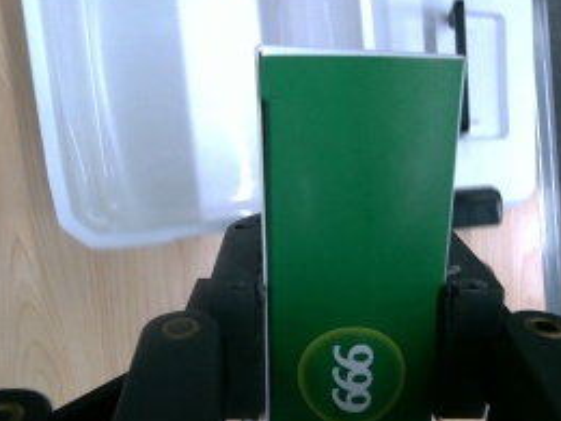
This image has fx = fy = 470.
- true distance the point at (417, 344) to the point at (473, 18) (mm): 404
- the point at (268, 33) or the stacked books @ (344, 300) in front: can't see any stacked books
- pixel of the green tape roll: not in this picture
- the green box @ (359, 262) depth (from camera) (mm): 77
